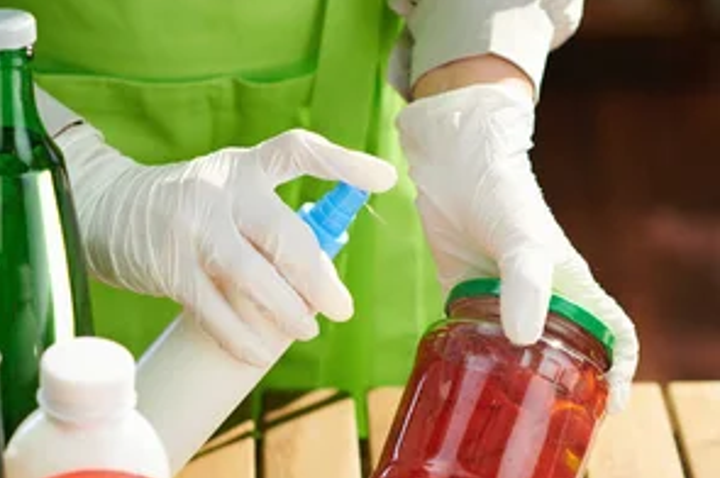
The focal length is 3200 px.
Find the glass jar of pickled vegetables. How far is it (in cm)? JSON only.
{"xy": [489, 447], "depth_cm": 148.3}
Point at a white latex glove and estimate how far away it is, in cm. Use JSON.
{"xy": [218, 232], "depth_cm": 152.1}
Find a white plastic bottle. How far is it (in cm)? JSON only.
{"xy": [211, 369], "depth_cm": 147.7}
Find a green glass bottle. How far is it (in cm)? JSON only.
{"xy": [10, 218], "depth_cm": 144.9}
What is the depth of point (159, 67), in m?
1.793
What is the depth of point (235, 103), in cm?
180.9
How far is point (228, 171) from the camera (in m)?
1.553
